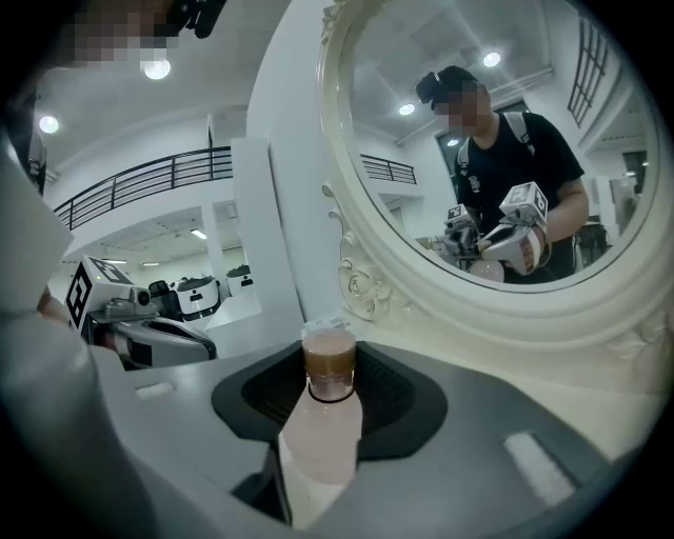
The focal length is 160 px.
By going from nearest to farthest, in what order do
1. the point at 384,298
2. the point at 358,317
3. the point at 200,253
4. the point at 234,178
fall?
the point at 384,298 < the point at 358,317 < the point at 234,178 < the point at 200,253

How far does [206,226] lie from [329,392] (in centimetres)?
330.8

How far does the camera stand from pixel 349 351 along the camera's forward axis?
86 mm

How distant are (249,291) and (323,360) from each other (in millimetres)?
1990

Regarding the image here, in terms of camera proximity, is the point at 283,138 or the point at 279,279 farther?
the point at 279,279

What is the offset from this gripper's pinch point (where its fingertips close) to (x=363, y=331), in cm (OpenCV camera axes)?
(6.5, 7.6, 20.1)

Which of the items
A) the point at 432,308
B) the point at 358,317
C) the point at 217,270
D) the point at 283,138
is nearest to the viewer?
the point at 432,308

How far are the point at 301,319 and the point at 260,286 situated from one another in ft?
1.096

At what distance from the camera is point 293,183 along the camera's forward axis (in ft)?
2.102

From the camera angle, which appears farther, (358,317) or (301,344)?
(358,317)

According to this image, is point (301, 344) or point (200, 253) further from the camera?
point (200, 253)

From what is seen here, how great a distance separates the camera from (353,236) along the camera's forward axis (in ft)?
0.974

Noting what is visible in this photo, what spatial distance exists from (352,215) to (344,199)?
0.036 meters

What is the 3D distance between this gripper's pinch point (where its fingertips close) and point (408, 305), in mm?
175

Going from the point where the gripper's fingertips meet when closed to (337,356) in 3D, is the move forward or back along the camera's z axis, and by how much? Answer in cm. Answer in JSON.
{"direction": "back", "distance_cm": 2.4}

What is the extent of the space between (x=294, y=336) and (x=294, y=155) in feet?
3.274

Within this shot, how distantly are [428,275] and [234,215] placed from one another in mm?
3952

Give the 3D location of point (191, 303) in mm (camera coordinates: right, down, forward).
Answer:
(-1787, 451, 1554)

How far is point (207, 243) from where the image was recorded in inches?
92.50

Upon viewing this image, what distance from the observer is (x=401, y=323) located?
253mm

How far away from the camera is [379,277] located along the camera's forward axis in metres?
0.274

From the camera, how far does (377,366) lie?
2.85 inches

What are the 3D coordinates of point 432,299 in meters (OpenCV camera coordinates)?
(0.122, 0.041, 0.181)

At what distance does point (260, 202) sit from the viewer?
34.76 inches

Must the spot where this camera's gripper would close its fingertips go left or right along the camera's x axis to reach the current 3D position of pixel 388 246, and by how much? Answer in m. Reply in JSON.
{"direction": "right", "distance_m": 0.084}

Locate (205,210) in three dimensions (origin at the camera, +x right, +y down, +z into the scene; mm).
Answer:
(-2340, -1039, 2328)

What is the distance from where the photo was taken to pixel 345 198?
27.9 cm
